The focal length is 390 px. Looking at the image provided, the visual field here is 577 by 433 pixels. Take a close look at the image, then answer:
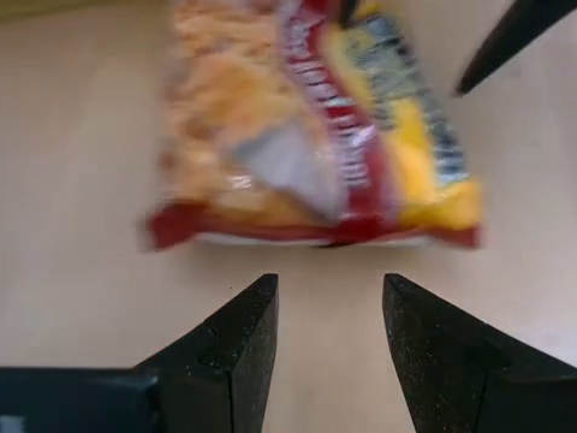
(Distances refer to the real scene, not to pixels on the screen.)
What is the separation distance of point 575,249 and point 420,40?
134 mm

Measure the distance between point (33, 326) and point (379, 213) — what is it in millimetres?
118

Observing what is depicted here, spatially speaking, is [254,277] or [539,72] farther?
[539,72]

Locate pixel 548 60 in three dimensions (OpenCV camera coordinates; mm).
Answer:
(159, -95, 234)

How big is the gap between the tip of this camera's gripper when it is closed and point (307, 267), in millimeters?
41

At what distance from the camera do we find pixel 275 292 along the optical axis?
9.4 cm

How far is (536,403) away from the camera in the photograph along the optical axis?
0.047 metres

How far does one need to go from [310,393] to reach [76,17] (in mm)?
187

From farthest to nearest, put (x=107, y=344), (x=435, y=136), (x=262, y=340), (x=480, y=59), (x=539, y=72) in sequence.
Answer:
(x=539, y=72)
(x=480, y=59)
(x=435, y=136)
(x=107, y=344)
(x=262, y=340)

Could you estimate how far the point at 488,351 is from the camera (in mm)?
63

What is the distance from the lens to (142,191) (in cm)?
14.9

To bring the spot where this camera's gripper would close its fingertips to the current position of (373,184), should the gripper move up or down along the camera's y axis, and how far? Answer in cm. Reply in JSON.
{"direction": "up", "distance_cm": 3.1}

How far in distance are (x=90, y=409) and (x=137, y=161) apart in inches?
5.15

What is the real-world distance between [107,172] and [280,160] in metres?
0.070

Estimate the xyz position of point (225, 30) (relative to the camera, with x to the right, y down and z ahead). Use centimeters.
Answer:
(-2.4, -7.1, 14.9)

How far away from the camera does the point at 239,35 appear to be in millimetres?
148

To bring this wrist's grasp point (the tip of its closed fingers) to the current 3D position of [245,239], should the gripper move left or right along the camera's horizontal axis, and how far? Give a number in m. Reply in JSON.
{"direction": "left", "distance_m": 0.026}

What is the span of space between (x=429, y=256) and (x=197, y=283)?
0.311 feet

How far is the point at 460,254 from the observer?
16.6 centimetres

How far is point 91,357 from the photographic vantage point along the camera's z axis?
4.86 inches

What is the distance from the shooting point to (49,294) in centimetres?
12.8

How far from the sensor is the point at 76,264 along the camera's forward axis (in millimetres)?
134

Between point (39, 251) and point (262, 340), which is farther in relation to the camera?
point (39, 251)

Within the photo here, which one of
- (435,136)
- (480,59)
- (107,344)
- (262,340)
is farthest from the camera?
(480,59)

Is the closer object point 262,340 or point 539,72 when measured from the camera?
point 262,340

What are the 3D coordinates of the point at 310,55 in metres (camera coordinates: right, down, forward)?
(0.009, -0.062, 0.150)

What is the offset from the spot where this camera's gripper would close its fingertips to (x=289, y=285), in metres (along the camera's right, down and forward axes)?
(-0.011, 0.006, 0.037)
